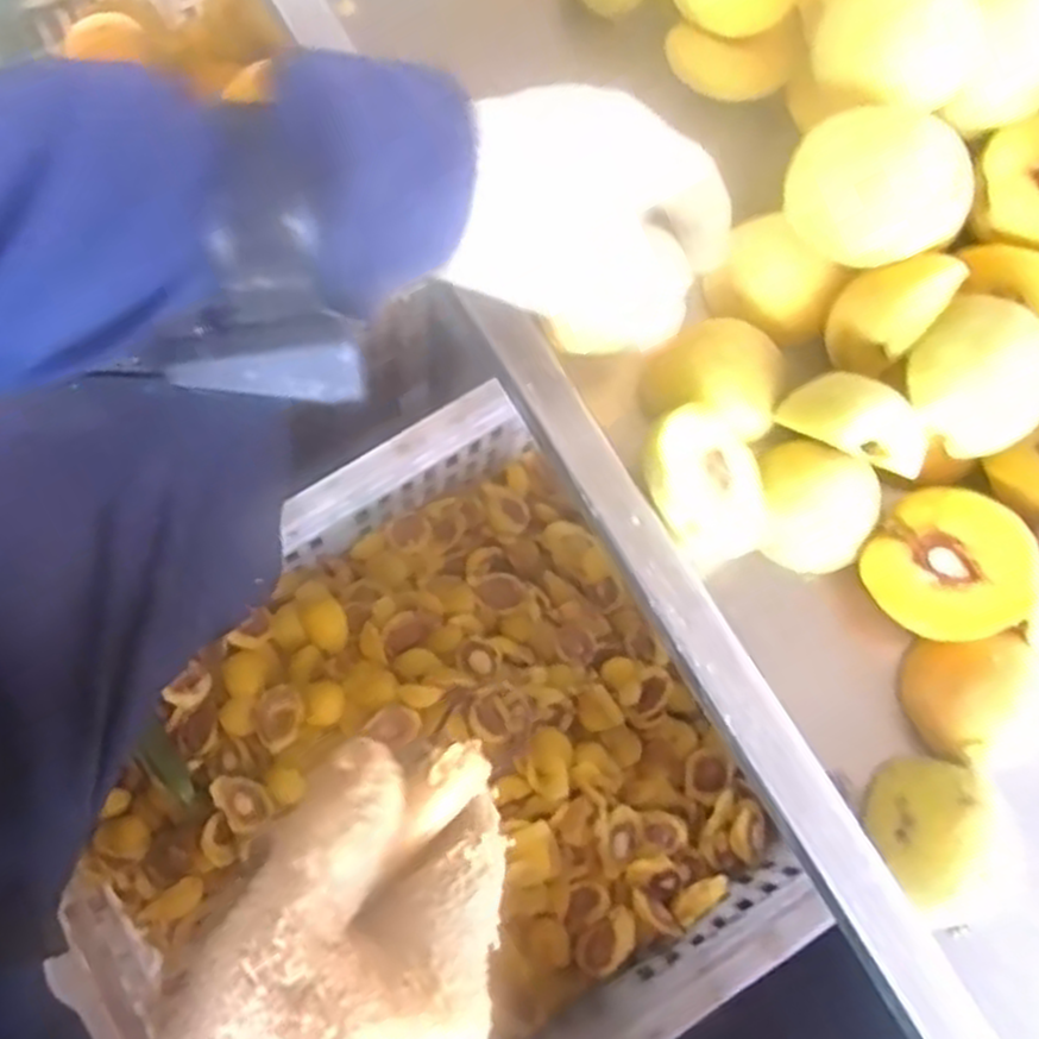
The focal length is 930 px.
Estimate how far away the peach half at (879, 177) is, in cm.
40.1
